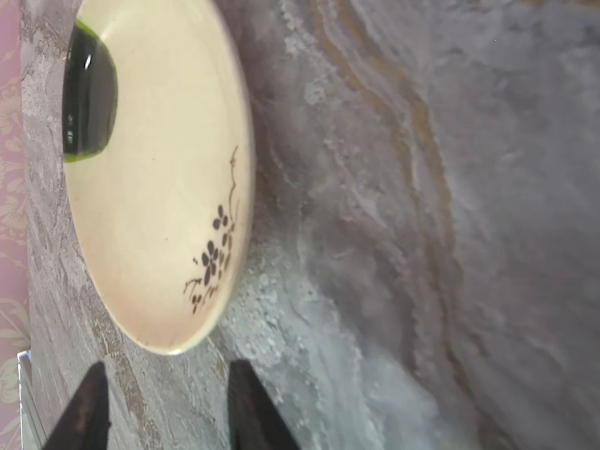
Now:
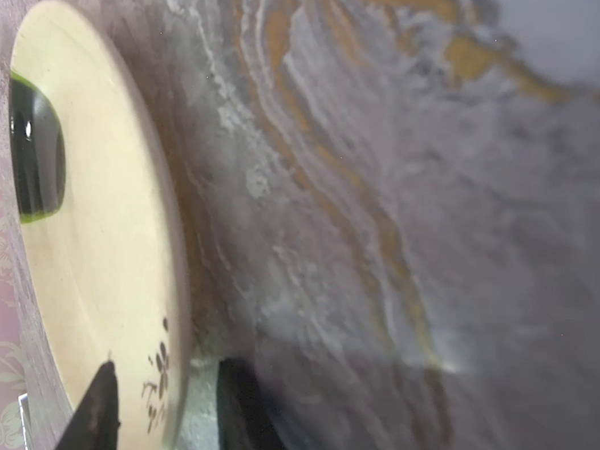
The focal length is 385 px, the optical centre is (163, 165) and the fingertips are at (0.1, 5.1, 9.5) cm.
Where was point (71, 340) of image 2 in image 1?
[107, 263]
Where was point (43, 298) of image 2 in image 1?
[81, 229]
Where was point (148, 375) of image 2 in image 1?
[191, 274]
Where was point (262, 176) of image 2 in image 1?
[319, 87]
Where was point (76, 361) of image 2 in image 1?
[112, 279]
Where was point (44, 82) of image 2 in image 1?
[106, 31]
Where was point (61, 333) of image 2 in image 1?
[97, 258]
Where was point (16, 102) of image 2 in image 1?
[77, 48]
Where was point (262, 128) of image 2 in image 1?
[323, 49]
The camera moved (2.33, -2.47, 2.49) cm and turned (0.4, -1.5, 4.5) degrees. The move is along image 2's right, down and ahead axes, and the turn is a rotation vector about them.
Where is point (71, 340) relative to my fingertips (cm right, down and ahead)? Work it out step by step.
In image 1: (107, 263)
Lens distortion: small
Corrected for the turn = (107, 263) rotated by (-0.4, 1.5, -4.5) degrees = (125, 269)
Shift in y = 269 - 340 = -71 px
Pixels from centre = 269 - 165 = 104 px
Depth = (focal length * move down - pixels from centre * move ahead) / shift = (385 * (-2.47) - 104 * 2.49) / (-71) = (-950.95 - 258.96) / (-71) = -1209.91 / (-71) = 17.0 cm
Right of the camera ≈ -4.1 cm
Down from the camera ≈ 7.2 cm
Offset = (right, down, depth) - fingertips = (-4.1, 7.2, 17.0) - (0.1, 5.1, 9.5) = (-4.2, 2.1, 7.5) cm
Is that point where the fingertips would close? no
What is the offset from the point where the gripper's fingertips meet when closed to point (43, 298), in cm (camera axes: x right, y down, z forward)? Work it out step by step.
In image 1: (81, 229)
Lens distortion: small, but non-square pixels can throw off triangulation
Depth ≈ 19.4 cm
Right of the camera ≈ -6.1 cm
Down from the camera ≈ 6.2 cm
Offset = (right, down, depth) - fingertips = (-6.1, 6.2, 19.4) - (0.1, 5.1, 9.5) = (-6.2, 1.1, 9.9) cm
Is that point where the fingertips would close? no
